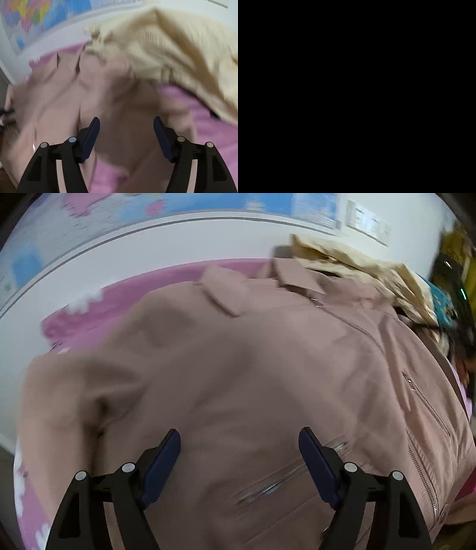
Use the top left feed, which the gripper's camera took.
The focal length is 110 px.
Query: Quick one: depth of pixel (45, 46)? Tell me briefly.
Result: 15.6 in, roughly.
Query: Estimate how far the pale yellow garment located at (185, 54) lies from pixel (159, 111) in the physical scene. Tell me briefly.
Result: ~3.9 in
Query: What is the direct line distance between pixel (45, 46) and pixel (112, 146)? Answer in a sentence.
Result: That's roughly 21.5 in.
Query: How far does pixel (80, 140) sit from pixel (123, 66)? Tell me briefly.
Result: Straight line: 6.0 in.
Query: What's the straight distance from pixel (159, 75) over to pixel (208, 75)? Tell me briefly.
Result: Looks like 3.4 in.
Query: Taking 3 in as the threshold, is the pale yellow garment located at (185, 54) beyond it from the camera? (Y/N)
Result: Y.
